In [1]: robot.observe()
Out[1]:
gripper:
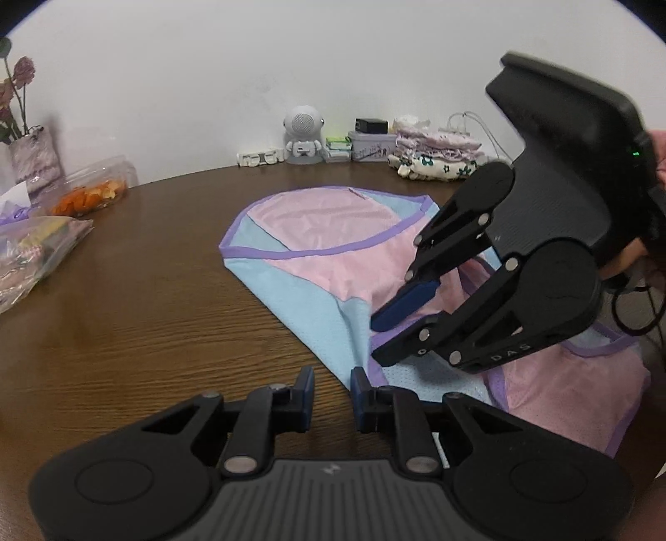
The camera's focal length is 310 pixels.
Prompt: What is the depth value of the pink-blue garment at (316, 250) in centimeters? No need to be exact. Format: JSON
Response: {"answer_cm": 32}

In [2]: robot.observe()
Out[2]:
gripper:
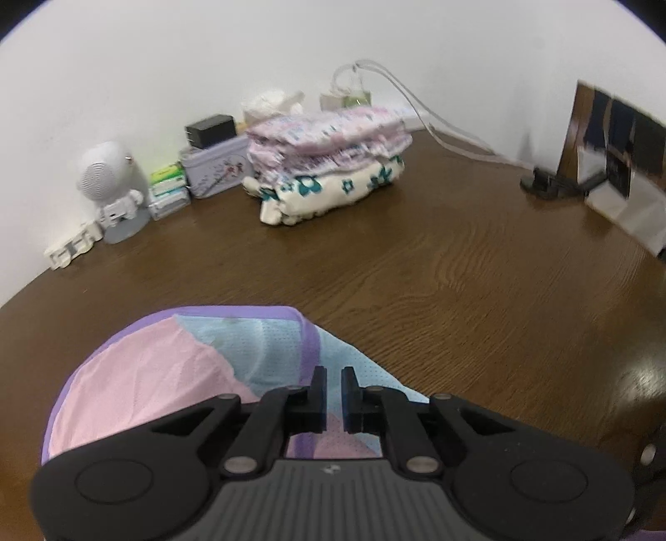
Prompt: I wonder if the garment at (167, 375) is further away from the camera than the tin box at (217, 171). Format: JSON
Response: {"answer": false}

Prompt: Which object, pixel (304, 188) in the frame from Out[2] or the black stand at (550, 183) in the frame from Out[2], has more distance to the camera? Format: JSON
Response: {"answer": "black stand at (550, 183) in the frame from Out[2]"}

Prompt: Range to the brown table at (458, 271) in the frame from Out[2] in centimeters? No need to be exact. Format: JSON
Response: {"answer_cm": 25}

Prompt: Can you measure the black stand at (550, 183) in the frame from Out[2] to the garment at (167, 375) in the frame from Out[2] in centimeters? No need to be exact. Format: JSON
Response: {"answer_cm": 48}

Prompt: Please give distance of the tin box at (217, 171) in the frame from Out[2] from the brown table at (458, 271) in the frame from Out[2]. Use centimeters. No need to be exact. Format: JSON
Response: {"answer_cm": 32}

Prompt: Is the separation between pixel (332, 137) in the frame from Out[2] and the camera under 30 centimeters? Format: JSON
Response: {"answer": true}

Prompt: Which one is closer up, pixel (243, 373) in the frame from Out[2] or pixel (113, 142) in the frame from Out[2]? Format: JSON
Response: {"answer": "pixel (243, 373) in the frame from Out[2]"}

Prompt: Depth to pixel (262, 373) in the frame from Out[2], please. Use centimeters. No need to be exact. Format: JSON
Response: {"answer_cm": 19}

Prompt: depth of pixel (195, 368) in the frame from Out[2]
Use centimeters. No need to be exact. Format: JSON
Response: {"answer_cm": 20}

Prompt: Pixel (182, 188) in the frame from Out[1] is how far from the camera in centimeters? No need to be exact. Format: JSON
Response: {"answer_cm": 53}

